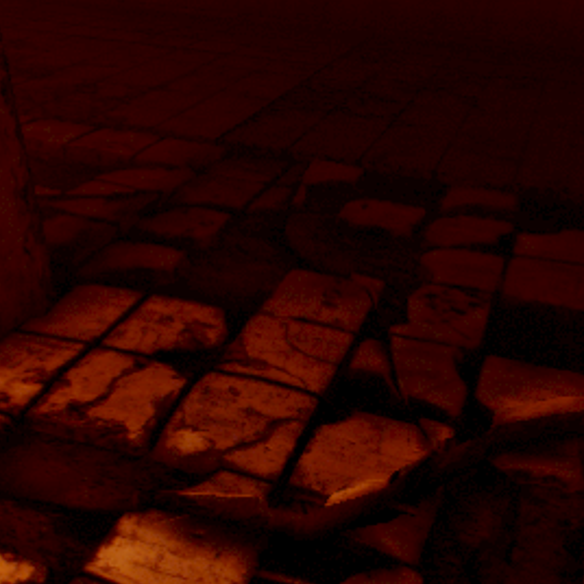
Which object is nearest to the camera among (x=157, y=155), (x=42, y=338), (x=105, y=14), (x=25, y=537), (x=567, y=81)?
(x=25, y=537)

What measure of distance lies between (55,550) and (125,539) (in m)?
0.24

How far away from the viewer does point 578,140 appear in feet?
19.9

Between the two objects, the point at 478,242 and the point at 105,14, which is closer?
the point at 478,242

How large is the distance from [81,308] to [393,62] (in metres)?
5.87

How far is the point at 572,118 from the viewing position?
21.7 ft

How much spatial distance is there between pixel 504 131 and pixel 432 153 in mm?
951

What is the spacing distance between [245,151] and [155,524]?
3.76 meters

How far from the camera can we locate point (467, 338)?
10.9 ft

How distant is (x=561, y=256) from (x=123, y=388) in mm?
2648

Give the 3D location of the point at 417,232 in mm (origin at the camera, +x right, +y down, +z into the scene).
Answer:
(798, -333, 4561)

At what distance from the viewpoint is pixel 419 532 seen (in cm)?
256

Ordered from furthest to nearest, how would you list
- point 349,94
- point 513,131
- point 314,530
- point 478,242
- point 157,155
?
point 349,94
point 513,131
point 157,155
point 478,242
point 314,530

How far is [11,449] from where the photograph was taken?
107 inches

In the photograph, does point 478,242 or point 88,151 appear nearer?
point 478,242

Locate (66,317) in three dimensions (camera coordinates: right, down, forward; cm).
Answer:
(-110, 15, 351)

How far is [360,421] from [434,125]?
13.3 feet

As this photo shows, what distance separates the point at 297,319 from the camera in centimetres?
351

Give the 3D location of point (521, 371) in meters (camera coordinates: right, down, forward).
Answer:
(1.03, 0.37, 3.07)

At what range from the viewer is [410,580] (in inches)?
92.7

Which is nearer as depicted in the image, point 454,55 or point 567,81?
point 567,81

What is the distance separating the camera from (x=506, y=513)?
276 centimetres

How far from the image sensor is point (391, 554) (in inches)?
96.2
